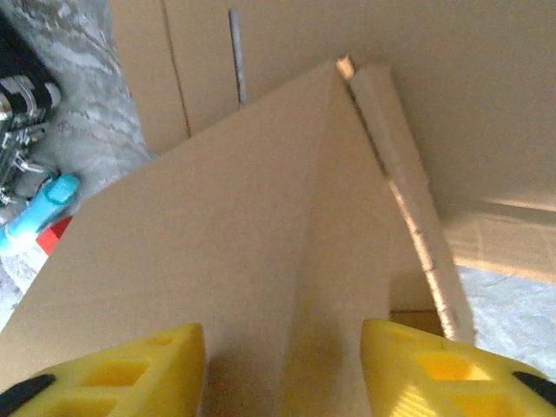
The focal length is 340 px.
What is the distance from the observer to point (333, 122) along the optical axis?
13.2 centimetres

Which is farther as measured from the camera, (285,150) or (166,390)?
(285,150)

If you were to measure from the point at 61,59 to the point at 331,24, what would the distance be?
251 millimetres

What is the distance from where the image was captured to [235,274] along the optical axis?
11.0 cm

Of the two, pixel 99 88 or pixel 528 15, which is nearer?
pixel 528 15

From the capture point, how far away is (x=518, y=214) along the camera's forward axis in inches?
7.61

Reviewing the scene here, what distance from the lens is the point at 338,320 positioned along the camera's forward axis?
0.103 metres

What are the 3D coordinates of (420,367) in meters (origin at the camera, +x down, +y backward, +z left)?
(0.031, -0.066, -0.028)

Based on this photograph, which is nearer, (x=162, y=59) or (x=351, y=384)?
(x=351, y=384)

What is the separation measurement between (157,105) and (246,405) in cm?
25.1

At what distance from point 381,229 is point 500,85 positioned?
0.102 meters

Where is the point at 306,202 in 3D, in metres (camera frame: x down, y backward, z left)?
(-0.002, -0.110, -0.009)

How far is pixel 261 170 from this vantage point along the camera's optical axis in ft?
0.448

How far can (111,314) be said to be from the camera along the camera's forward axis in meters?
0.145

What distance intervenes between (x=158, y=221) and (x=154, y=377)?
4.47 inches

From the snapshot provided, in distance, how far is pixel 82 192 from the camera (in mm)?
388

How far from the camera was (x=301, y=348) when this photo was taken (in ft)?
0.286

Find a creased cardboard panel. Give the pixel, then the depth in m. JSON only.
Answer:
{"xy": [261, 216], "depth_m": 0.120}
